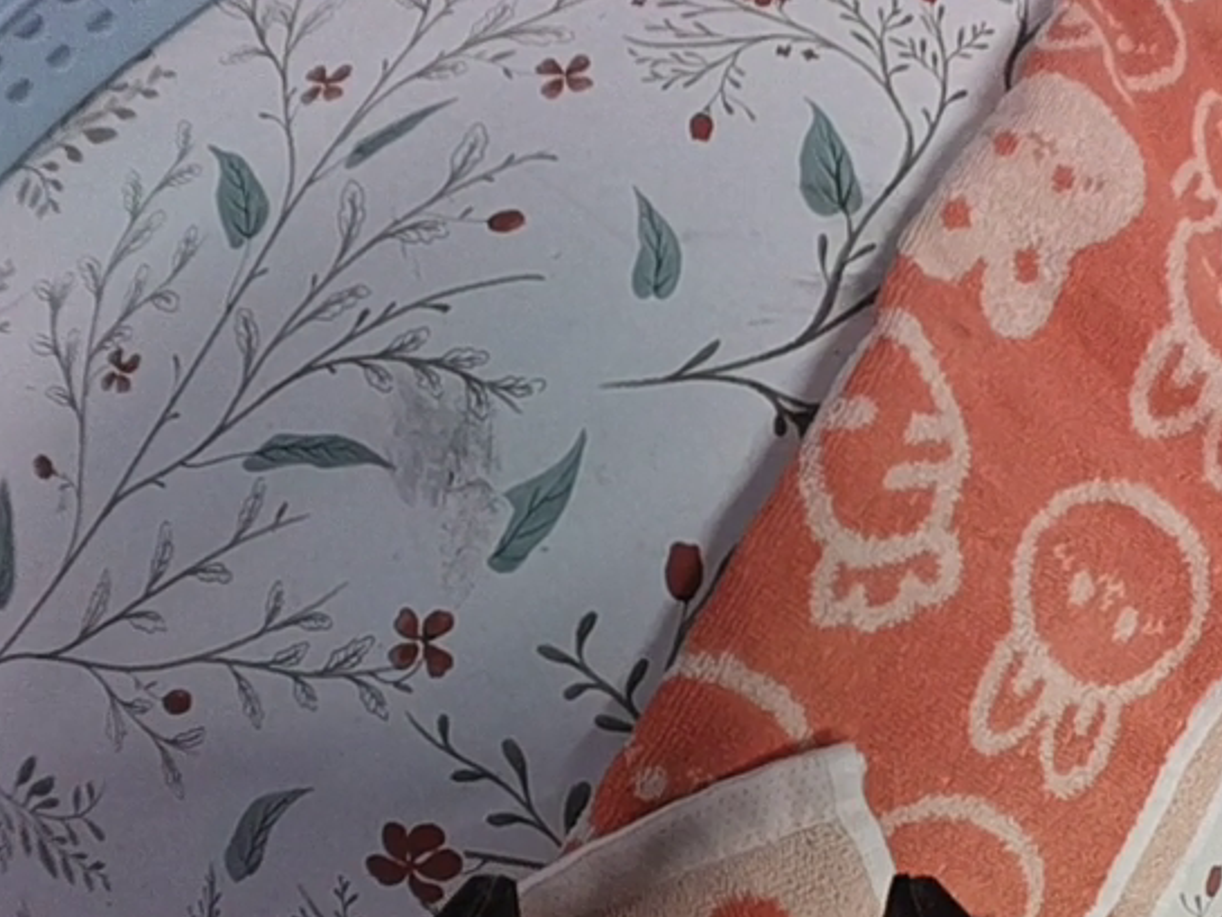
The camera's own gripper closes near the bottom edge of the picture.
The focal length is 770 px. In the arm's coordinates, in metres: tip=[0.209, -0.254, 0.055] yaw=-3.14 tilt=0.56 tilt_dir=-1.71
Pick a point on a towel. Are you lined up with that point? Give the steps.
Towel: pixel (1018, 580)
Spot straight below the gripper: (685, 835)
Error right in the image ≈ 0.068 m
Error up in the image ≈ 0.046 m
Image right, in the arm's axes = (cos(yaw), sin(yaw)) = (cos(-3.14), sin(-3.14)) = (-1.000, -0.002)
Image up, in the arm's axes = (-sin(yaw), cos(yaw)) = (0.002, -1.000)
Move = error right * image right + error up * image up = 0.068 * (-1.000, -0.002) + 0.046 * (0.002, -1.000) = (-0.068, -0.046) m
Goal = tip + move = (0.209, -0.254) + (-0.068, -0.046) = (0.141, -0.300) m
Distance to move = sqrt((-0.068)^2 + (-0.046)^2) = 0.082 m
Lined up (within 0.02 m)? 0.082 >= 0.02, so no
